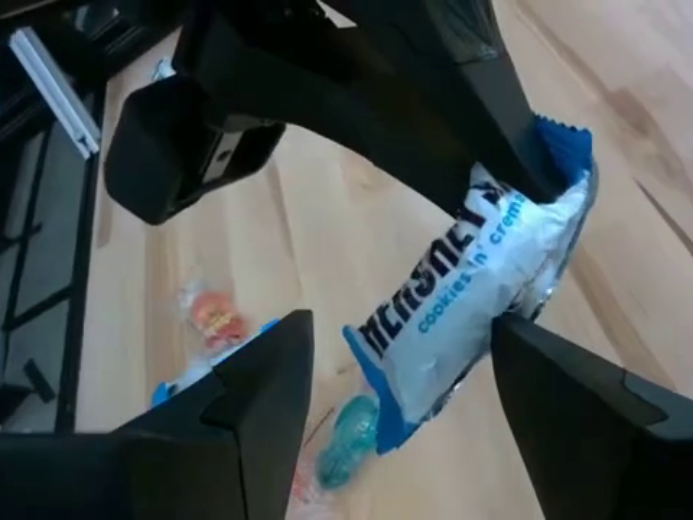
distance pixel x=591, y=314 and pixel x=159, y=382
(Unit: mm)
About 247 mm.
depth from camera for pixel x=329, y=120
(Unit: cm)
About 11.4 cm.
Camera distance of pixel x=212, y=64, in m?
About 0.116 m.
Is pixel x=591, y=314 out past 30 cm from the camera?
No.
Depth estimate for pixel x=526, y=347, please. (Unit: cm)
About 8.8 cm.
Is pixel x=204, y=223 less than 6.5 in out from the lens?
No.
